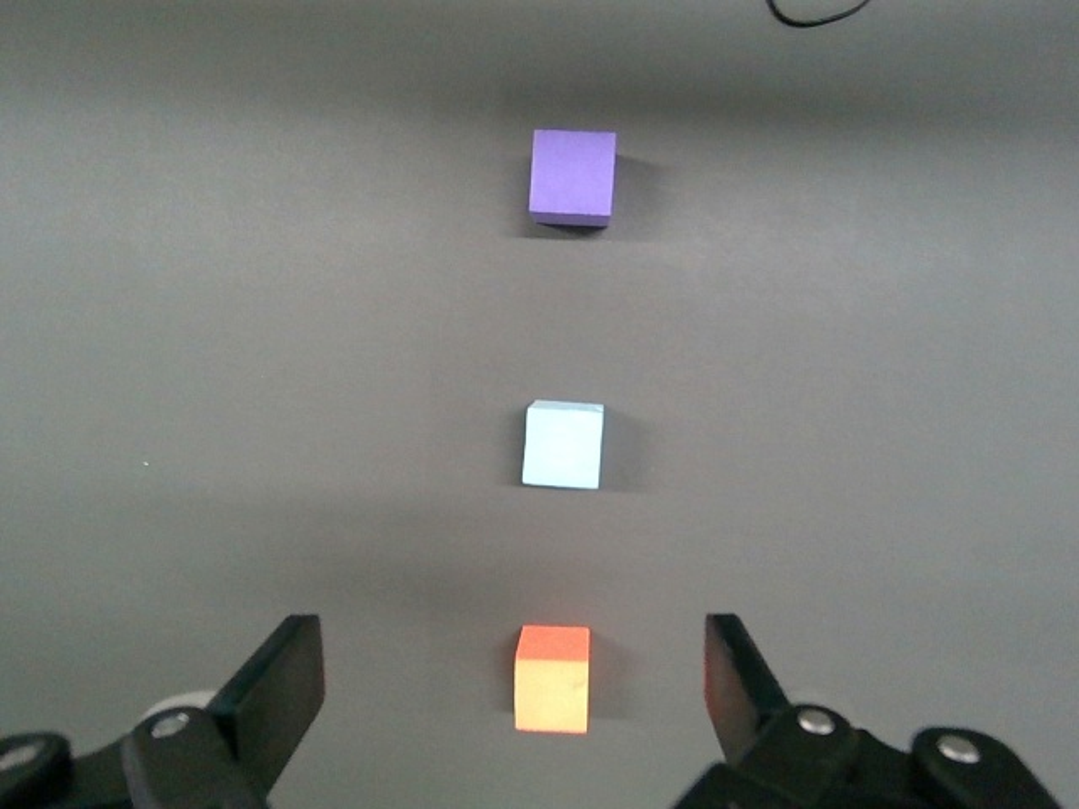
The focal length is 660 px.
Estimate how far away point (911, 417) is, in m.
0.54
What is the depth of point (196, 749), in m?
0.10
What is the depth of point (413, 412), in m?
0.57
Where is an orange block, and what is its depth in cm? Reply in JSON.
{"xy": [552, 653], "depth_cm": 54.7}
